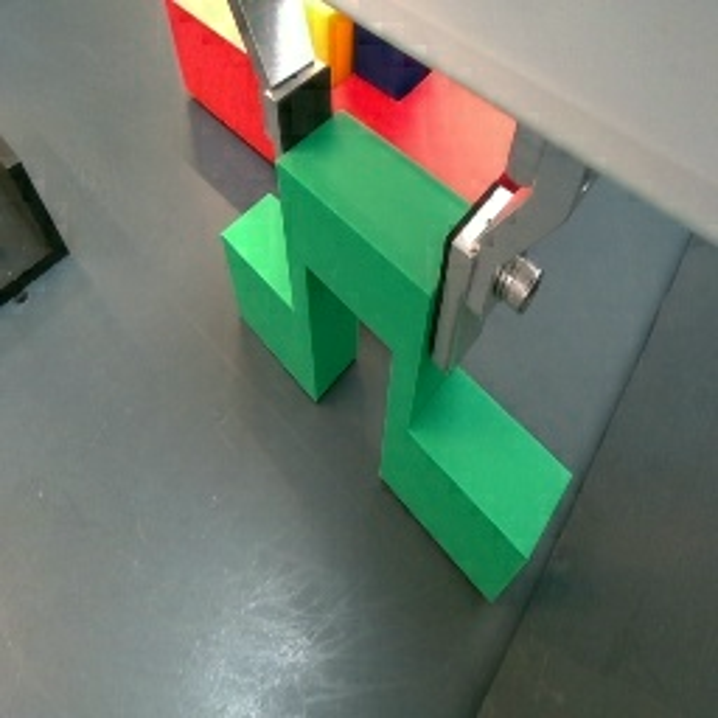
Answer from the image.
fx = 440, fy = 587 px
Query: What's the spatial distance between point (x=220, y=610) and point (x=612, y=646)?
1. 79mm
2. 143mm
Result: 2
Query: What's the spatial distance between point (x=242, y=337) and point (x=133, y=481)?
1. 161mm
2. 15mm
3. 33mm
4. 73mm
Result: 4
Query: What's the spatial distance between point (x=144, y=351) and point (x=374, y=68)?
1. 164mm
2. 299mm
3. 90mm
4. 546mm
Result: 1
Query: Please report the distance between the lens and point (x=133, y=481).
1. 101mm
2. 196mm
Result: 2
Query: Compare the depth of point (x=144, y=351) and point (x=220, y=610); which is closer to the camera?
1. point (x=220, y=610)
2. point (x=144, y=351)
Result: 1
